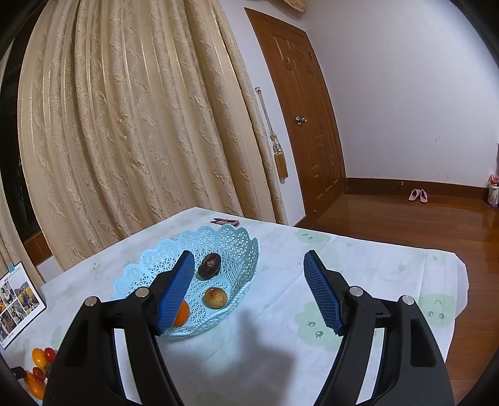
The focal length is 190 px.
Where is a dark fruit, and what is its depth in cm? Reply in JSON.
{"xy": [210, 264], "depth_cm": 25.8}
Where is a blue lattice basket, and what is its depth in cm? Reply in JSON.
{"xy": [237, 250], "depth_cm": 27.4}
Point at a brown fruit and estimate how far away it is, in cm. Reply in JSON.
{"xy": [214, 297], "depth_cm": 20.1}
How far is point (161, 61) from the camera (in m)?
0.627
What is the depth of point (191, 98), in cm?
78.0
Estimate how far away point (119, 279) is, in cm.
22.0
